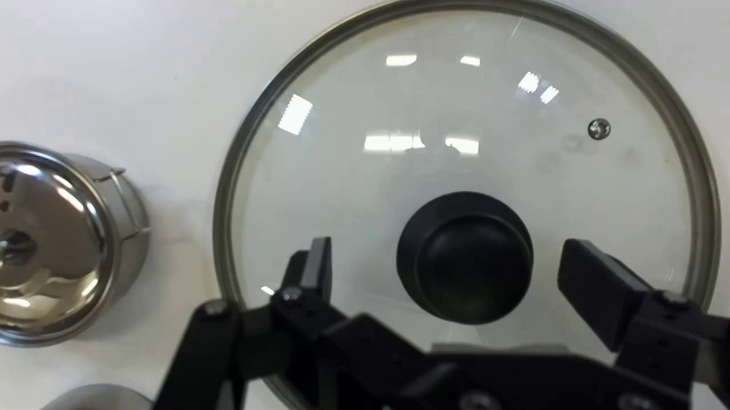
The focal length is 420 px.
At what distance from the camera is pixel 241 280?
0.23 meters

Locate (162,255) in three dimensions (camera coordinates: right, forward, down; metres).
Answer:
(-0.113, 0.233, 0.027)

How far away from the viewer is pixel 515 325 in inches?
8.78

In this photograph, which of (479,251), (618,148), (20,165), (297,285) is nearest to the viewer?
(297,285)

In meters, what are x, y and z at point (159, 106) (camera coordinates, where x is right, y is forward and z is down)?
(-0.110, 0.225, -0.054)

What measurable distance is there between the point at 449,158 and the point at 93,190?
6.73 inches

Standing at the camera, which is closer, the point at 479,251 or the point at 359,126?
the point at 479,251

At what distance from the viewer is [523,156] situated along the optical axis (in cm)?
21.4

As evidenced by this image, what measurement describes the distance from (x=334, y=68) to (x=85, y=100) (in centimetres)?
13.7

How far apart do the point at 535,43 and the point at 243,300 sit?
20.3cm

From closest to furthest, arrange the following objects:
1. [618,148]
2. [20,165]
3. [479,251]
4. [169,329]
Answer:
[479,251] < [20,165] < [618,148] < [169,329]

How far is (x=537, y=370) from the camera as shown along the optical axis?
91 mm

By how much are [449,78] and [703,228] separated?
0.484ft

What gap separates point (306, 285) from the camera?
0.404 feet

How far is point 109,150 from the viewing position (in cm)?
22.9

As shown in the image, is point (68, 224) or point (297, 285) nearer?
point (297, 285)

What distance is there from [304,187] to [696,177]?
0.20 meters

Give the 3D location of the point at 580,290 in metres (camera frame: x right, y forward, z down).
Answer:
(0.075, 0.147, 0.029)

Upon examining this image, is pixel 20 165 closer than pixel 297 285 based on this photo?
No

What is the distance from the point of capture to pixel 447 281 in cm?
16.8

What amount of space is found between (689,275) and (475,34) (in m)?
0.16

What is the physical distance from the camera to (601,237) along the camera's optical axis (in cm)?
21.5

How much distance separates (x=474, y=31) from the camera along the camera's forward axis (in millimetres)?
209
